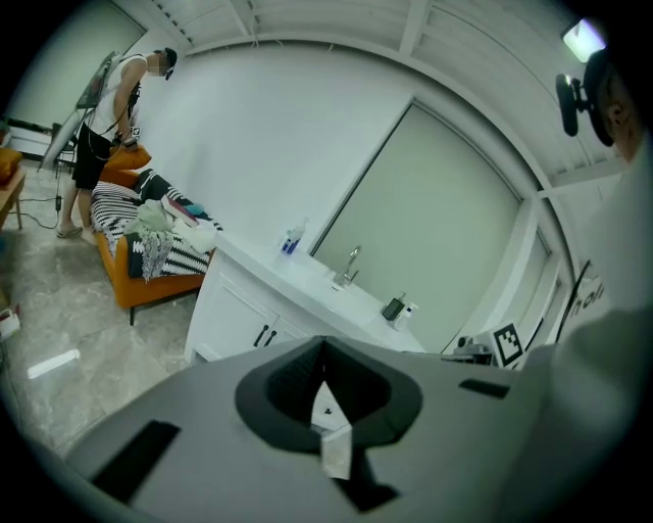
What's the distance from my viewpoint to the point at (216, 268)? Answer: 524mm.
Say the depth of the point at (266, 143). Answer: 916mm.
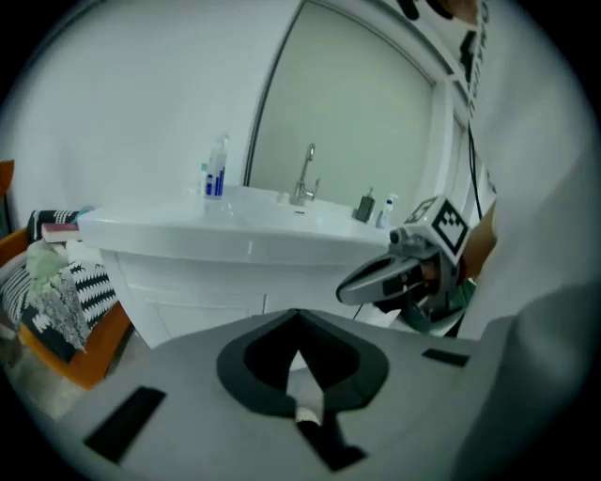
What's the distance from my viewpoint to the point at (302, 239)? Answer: 204mm.
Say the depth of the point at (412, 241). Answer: 155mm.
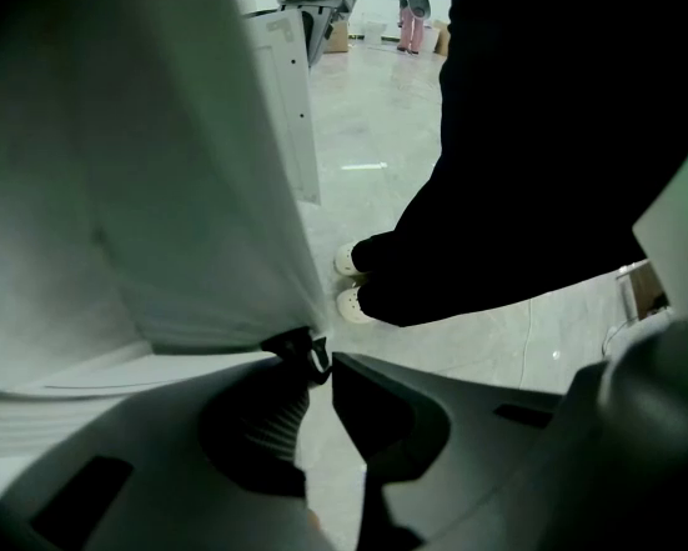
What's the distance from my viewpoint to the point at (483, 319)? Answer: 654mm.
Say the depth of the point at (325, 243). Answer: 726mm.
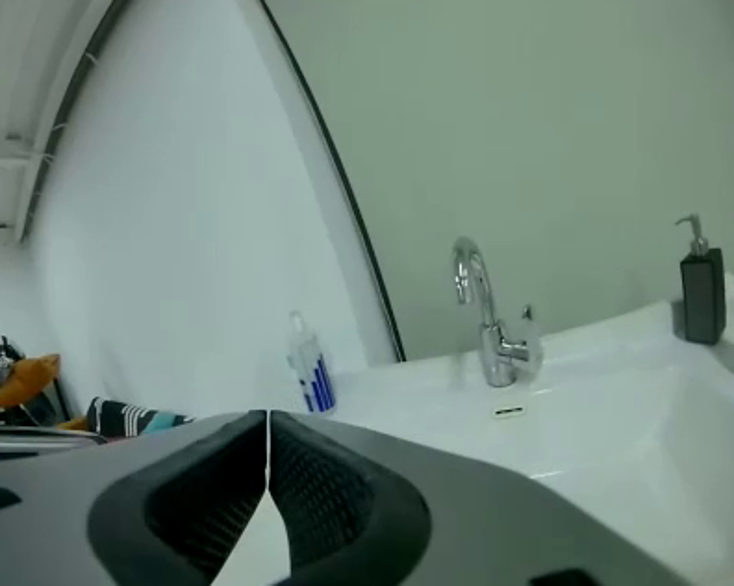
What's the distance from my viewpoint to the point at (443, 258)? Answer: 730mm.
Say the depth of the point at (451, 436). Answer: 457mm.
